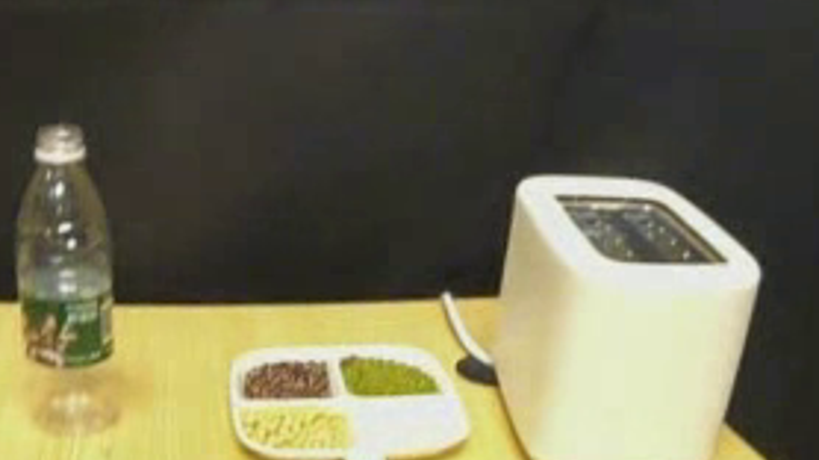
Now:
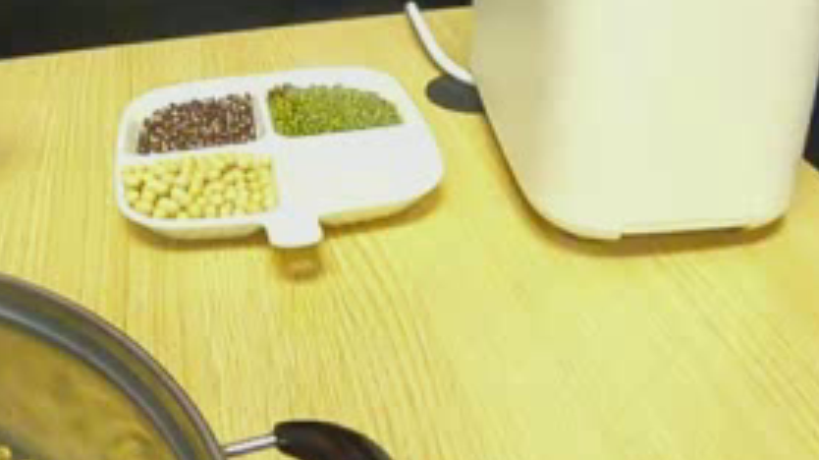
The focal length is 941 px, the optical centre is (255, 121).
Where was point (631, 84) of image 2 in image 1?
[606, 380]
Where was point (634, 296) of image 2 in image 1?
out of view
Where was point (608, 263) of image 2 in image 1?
out of view
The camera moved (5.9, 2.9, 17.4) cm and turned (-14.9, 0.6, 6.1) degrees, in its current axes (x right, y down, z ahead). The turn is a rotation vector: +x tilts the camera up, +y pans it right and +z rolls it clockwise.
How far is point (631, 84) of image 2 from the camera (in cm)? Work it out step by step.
Same point in image 1: (606, 380)
Lens distortion: too large to triangulate
Depth by eye ≈ 33.3 cm
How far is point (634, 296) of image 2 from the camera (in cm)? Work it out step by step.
Same point in image 1: out of view, so can't triangulate
Depth by eye ≈ 34.3 cm
